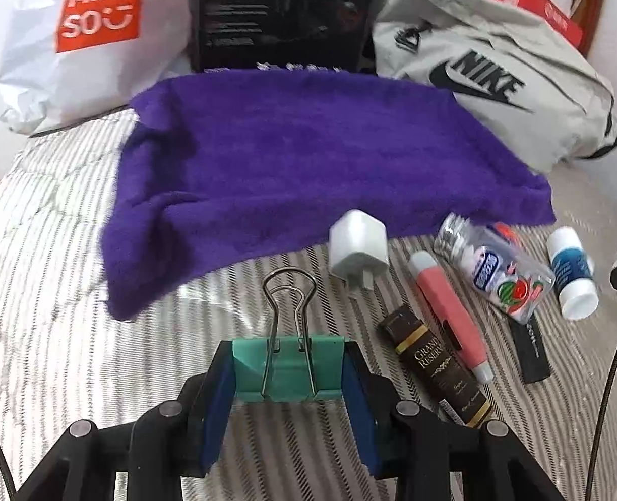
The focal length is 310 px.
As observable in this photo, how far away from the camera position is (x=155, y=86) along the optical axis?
242 millimetres

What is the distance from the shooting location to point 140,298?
0.137 metres

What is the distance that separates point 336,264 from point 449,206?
9.1 centimetres

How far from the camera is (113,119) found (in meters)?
0.266

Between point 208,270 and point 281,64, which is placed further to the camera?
point 281,64

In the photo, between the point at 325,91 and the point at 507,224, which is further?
the point at 325,91

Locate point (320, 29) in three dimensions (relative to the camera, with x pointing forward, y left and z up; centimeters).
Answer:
(31.3, -2.0, 27.4)

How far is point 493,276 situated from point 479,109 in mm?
279

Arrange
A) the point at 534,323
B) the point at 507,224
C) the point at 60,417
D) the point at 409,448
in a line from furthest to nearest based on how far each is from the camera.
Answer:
the point at 507,224 > the point at 534,323 > the point at 60,417 > the point at 409,448

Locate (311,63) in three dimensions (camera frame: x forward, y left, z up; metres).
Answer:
(0.350, -0.007, 0.243)

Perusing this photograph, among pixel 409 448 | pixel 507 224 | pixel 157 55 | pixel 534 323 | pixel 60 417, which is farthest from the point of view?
pixel 157 55

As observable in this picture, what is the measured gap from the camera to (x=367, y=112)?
0.313 meters

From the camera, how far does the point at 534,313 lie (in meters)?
0.167

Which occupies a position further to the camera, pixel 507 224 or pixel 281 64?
pixel 281 64

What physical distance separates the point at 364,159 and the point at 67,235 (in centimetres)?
23.7

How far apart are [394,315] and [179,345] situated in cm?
11.1

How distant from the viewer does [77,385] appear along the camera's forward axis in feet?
0.364

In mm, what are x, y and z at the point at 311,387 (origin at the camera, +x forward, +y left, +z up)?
(102, -2, -48)

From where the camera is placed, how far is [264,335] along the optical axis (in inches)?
5.80

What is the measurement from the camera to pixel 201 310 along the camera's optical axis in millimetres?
151

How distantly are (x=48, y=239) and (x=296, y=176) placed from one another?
18.8 cm

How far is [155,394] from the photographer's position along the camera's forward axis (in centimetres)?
11.9

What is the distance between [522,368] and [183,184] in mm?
249
